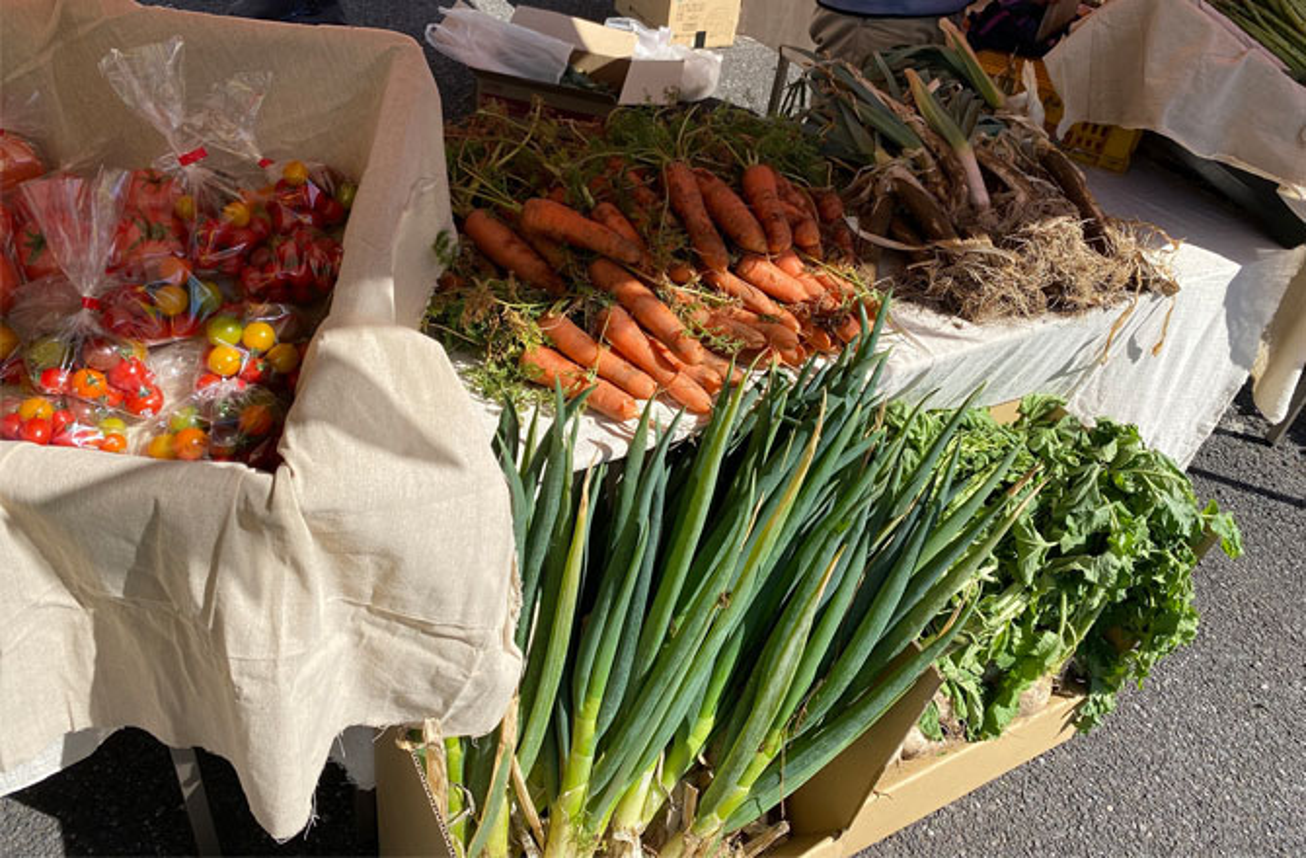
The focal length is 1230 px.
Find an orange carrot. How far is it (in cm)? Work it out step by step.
Position in the image: (576, 231)
Edges: (523, 207), (642, 258)
Apparent span = sqrt((642 - 523)^2 + (258 - 207)^2) = 129 px
Real span: about 15.9 cm
Depth = focal length * real span / apparent span = 1230 * 15.9 / 129 = 151.6 cm
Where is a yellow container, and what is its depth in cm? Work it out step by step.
Position in the image: (1080, 133)
Edges: (979, 51), (1127, 164)
Apparent span = sqrt((1127 - 979)^2 + (164 - 51)^2) = 186 px
Real span: about 33.4 cm
Depth = focal length * real span / apparent span = 1230 * 33.4 / 186 = 220.9 cm
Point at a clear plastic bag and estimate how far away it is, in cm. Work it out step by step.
Position in the image: (271, 213)
Edges: (230, 78), (301, 303)
Apparent span = sqrt((301 - 230)^2 + (303 - 78)^2) = 236 px
Real span: about 26.8 cm
Depth = focal length * real span / apparent span = 1230 * 26.8 / 236 = 139.7 cm
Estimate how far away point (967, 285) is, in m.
1.67
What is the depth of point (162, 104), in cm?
139.0
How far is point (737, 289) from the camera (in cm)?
156.5
